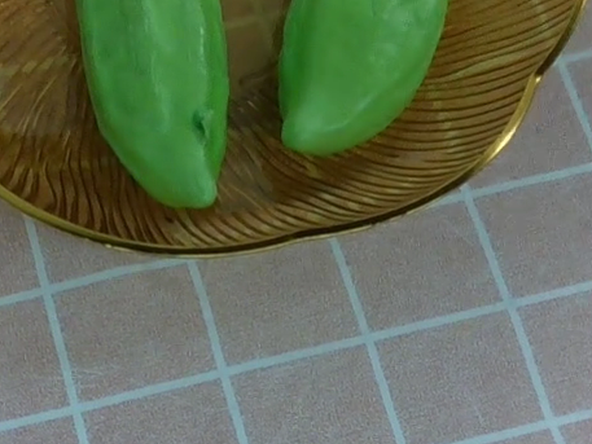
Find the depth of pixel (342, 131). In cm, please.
35.8 centimetres
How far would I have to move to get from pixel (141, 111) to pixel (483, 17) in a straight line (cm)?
13.1 centimetres
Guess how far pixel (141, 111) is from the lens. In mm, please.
341 millimetres
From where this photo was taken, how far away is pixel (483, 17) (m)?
0.411 metres
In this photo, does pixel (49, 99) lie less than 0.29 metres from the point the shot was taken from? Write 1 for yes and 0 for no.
0
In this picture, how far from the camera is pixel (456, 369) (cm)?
37.4 centimetres
